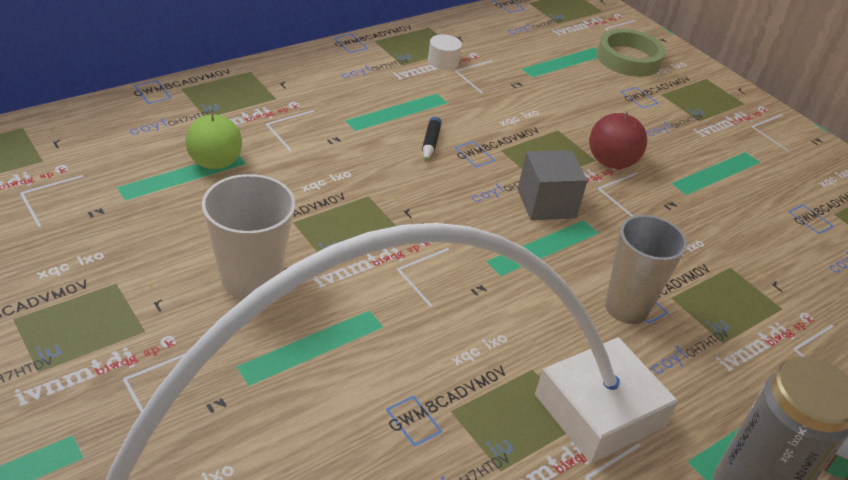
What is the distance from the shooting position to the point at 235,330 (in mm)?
462

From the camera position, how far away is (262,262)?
84.2cm

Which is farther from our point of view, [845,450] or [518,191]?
[518,191]

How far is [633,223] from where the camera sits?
0.89m

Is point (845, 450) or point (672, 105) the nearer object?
point (845, 450)

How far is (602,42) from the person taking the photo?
51.40 inches

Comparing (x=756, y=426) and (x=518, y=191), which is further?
(x=518, y=191)

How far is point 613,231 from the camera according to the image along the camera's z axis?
1.02 metres

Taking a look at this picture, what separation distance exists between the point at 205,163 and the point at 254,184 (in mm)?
155

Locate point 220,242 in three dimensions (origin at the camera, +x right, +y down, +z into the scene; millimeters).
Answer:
(-189, 2, 824)

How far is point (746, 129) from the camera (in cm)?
121.6

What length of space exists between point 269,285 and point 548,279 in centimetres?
23.2

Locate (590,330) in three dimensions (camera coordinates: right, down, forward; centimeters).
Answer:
(13.3, 7.2, 70.6)

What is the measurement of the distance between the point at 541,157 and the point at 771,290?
293 millimetres

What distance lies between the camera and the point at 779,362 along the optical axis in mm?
895

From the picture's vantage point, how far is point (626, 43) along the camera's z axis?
4.431 ft

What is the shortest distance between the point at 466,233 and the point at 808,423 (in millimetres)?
320

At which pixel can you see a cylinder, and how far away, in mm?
(444, 51), 1228 mm
